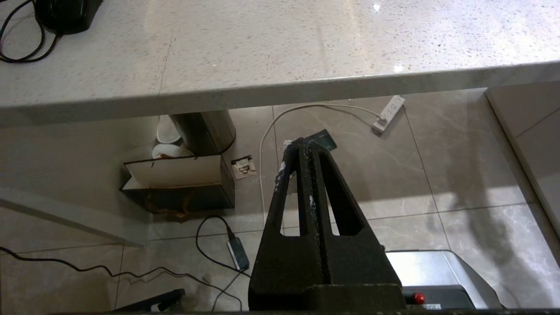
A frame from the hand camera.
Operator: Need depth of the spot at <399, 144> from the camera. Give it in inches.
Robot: 48.1 inches
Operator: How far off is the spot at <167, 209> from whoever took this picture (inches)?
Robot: 39.2 inches
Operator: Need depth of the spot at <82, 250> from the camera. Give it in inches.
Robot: 42.2 inches
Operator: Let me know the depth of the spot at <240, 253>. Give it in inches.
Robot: 40.6 inches
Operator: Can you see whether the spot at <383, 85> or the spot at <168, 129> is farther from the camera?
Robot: The spot at <168, 129>
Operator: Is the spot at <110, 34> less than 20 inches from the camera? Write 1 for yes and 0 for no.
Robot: 1
